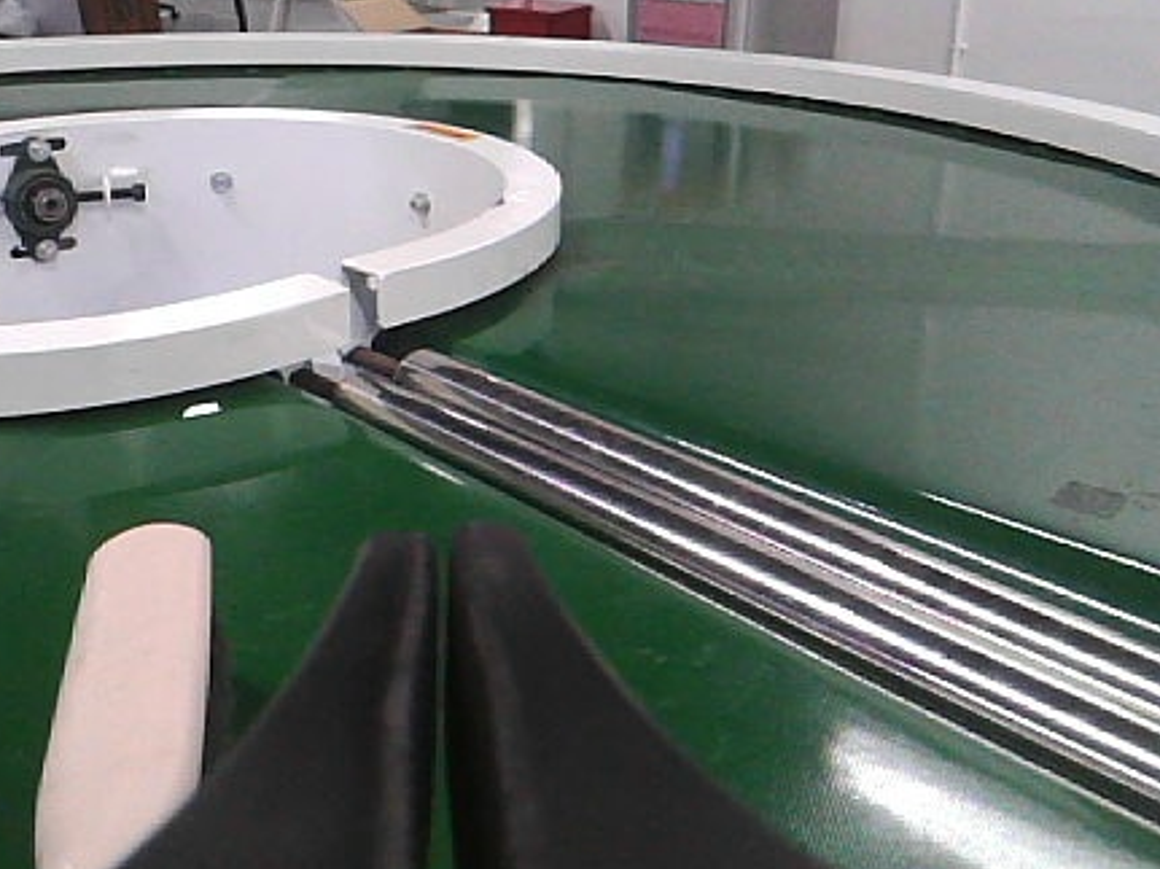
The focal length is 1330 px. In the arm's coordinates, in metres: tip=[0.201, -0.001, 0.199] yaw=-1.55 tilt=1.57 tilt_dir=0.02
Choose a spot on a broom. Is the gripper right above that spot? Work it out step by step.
Broom: at (122, 725)
Where the gripper would land: (435, 624)
Offset right in the image ≈ -0.071 m
Offset up in the image ≈ 0.159 m, after correcting for the viewing angle (in raw pixels, the point is below the landing spot)
Image right, in the arm's axes = (cos(yaw), sin(yaw)) = (cos(-1.55), sin(-1.55)) = (0.021, -1.000)
Image up, in the arm's axes = (-sin(yaw), cos(yaw)) = (1.000, 0.021)
Move = offset right * image right + offset up * image up = -0.071 * (0.021, -1.000) + 0.159 * (1.000, 0.021) = (0.158, 0.074) m
Target = tip + move = (0.201, -0.001) + (0.158, 0.074) = (0.359, 0.073) m
Length of the move = sqrt(0.158^2 + 0.074^2) = 0.174 m
Lined up (within 0.02 m)? 0.174 >= 0.02, so no
